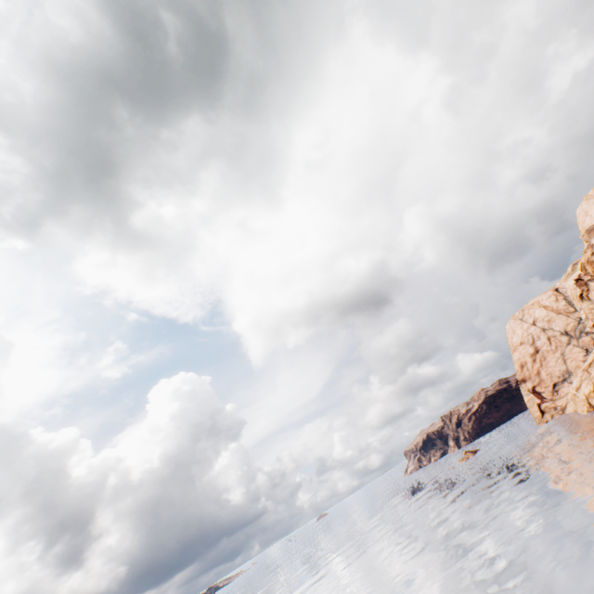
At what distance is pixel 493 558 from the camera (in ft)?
98.1

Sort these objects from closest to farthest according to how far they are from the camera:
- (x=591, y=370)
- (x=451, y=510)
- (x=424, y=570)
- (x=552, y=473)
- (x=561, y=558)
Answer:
(x=561, y=558) < (x=424, y=570) < (x=552, y=473) < (x=451, y=510) < (x=591, y=370)

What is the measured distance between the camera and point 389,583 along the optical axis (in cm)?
3959

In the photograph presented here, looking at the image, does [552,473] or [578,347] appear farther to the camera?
[578,347]

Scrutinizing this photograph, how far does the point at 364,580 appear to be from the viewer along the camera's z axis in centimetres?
4678

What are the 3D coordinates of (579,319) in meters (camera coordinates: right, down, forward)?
(75.35, 6.06, 79.19)

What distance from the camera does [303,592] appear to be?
62.1 m

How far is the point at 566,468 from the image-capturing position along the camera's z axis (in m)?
40.5

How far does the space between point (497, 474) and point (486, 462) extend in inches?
781

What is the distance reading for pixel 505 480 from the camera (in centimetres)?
5181

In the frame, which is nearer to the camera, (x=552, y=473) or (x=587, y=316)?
(x=552, y=473)

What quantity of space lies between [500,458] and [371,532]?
126ft

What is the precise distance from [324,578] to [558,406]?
70.7m

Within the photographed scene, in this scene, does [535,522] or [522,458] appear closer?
[535,522]

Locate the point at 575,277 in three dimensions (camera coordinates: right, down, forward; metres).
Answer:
(68.20, -4.88, 72.62)

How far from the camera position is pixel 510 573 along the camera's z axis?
2594 centimetres

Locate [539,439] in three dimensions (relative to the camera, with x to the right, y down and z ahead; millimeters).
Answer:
(52658, 30910, 64438)

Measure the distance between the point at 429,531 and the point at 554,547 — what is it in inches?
1210

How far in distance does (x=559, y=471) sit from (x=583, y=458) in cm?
362

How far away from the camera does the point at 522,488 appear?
43.0 metres

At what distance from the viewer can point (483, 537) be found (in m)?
35.7

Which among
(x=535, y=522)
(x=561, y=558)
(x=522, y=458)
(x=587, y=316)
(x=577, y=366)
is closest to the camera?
(x=561, y=558)

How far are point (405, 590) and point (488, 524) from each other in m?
13.5
